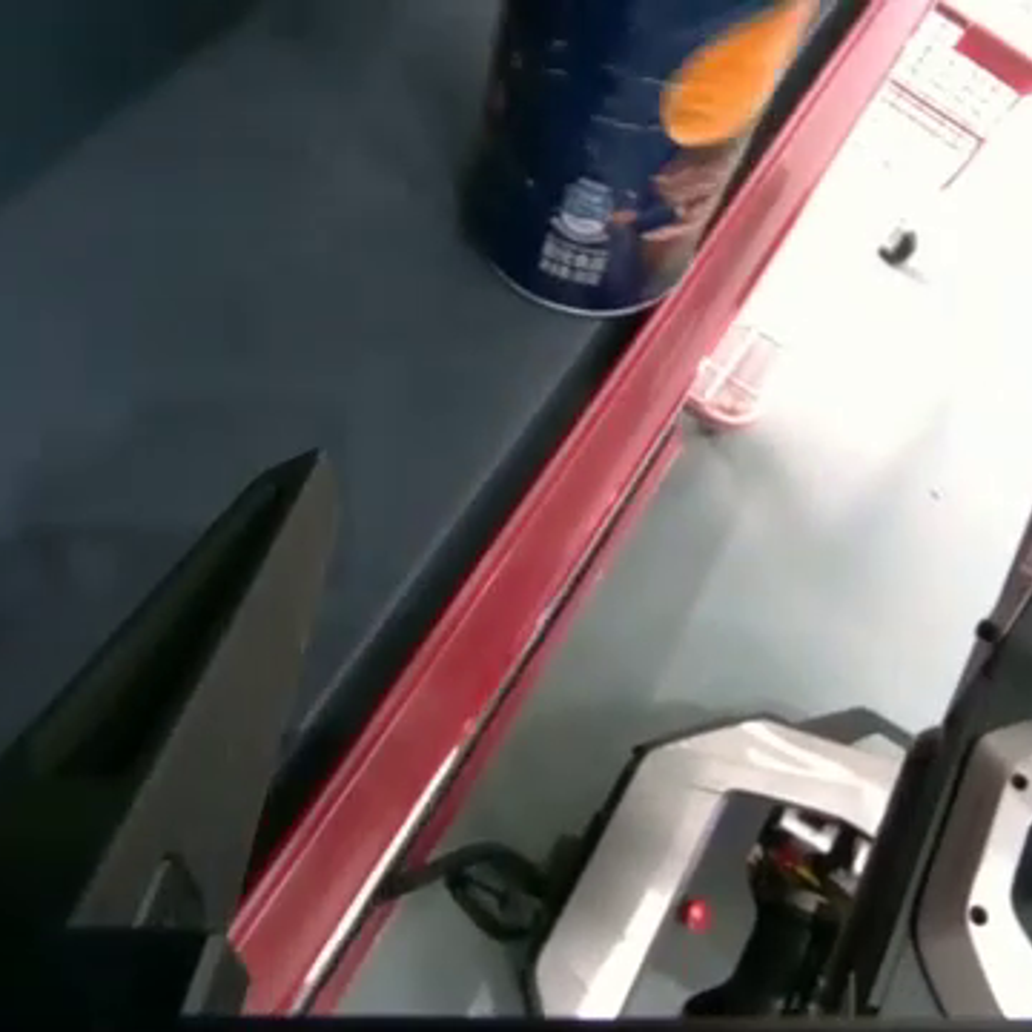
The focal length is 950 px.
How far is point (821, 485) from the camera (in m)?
1.37
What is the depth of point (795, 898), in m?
0.97
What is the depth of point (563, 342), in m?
0.25
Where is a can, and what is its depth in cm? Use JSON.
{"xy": [632, 81], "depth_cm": 19.8}
